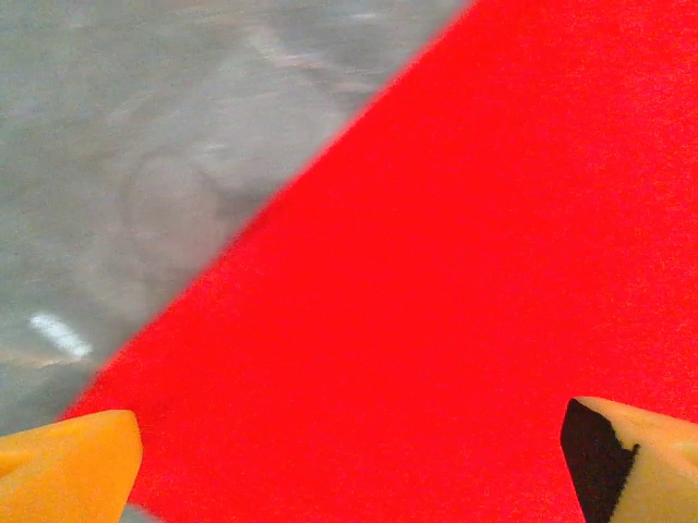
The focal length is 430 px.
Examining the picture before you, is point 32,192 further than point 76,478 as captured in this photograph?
Yes

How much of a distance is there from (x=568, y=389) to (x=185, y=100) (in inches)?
7.28

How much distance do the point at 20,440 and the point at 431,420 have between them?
13.2cm

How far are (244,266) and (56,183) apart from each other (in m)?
0.064

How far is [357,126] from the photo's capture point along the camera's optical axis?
0.150 m

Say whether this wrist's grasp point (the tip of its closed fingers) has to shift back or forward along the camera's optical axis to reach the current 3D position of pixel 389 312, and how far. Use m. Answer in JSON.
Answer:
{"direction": "forward", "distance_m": 0.066}

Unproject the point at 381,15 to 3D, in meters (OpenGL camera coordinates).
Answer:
(0.013, 0.086, -0.148)

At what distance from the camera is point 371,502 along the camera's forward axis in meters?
0.166

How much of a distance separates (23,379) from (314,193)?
0.376 feet

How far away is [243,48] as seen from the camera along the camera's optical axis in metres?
0.141

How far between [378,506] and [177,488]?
7.6 cm

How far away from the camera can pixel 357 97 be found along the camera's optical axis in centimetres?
15.0

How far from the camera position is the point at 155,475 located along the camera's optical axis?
5.93 inches

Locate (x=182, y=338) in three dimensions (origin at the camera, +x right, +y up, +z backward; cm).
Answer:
(-5.6, -2.6, -14.8)

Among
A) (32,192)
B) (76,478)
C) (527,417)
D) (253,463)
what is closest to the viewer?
(76,478)

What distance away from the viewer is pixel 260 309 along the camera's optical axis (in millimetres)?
151

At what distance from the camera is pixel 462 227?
16.1cm

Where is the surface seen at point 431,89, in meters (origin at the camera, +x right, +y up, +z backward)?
(0.031, 0.062, -0.152)

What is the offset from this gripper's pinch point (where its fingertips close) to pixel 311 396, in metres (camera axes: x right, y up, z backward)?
(-0.013, -0.014, -0.062)

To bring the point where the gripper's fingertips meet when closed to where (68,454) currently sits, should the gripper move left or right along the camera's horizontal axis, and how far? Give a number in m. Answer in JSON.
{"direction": "left", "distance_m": 0.048}

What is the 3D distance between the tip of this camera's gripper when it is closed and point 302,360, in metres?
0.063

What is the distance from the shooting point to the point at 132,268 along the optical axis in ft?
0.467

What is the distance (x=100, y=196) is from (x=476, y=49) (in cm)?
13.9

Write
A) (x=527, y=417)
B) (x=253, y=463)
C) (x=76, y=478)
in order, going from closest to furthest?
(x=76, y=478) < (x=253, y=463) < (x=527, y=417)

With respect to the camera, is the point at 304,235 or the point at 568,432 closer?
the point at 568,432

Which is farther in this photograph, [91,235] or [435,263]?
[435,263]

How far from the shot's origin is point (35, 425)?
0.142 m
